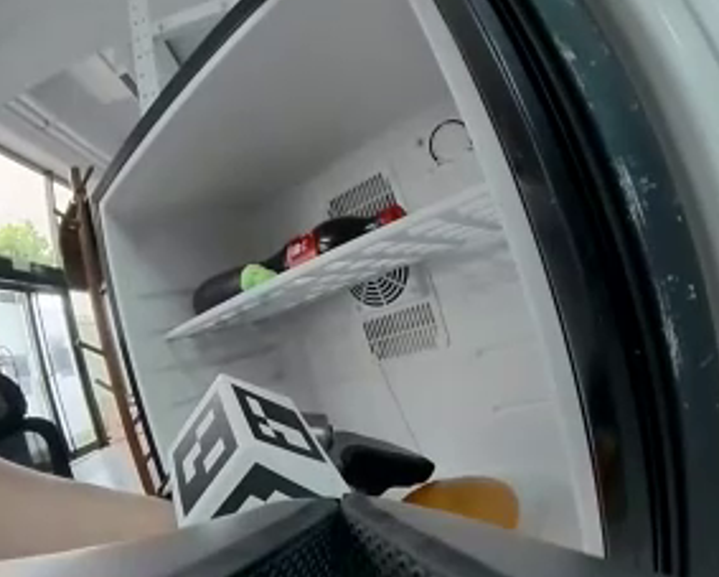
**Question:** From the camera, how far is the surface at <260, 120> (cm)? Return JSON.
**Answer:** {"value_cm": 31.9}

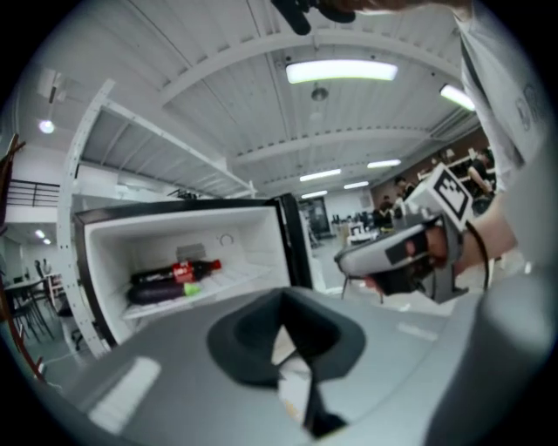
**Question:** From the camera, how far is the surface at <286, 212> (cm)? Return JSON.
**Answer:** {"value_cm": 31.1}

